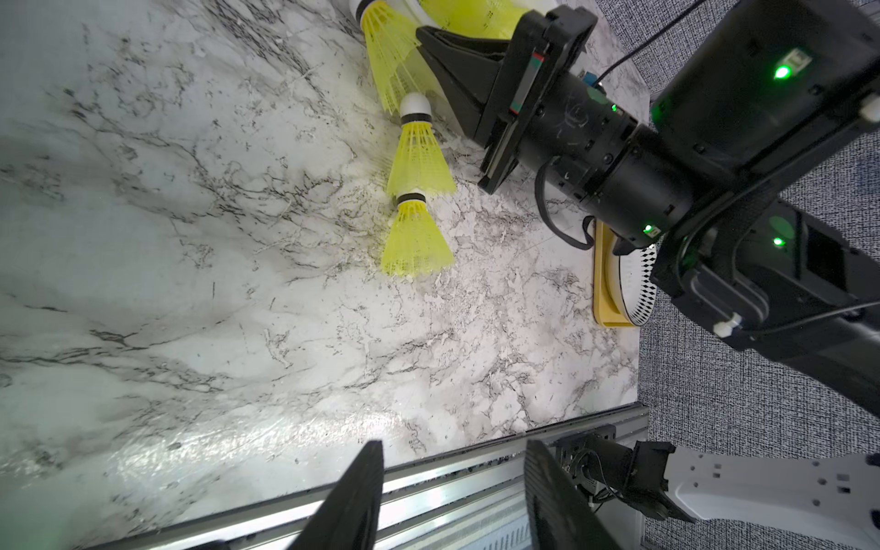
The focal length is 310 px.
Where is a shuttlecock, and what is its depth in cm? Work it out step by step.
Location: (417, 253)
Edge pixels: (383, 250), (436, 225)
Apparent size = sqrt((436 - 383)**2 + (250 - 225)**2) = 59 px
True size ~ 5.2 cm
Distance = focal length * true size / apparent size = 310 * 5.2 / 59 = 27.3 cm
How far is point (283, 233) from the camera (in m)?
0.23
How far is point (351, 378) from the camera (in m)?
0.26
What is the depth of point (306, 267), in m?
0.24
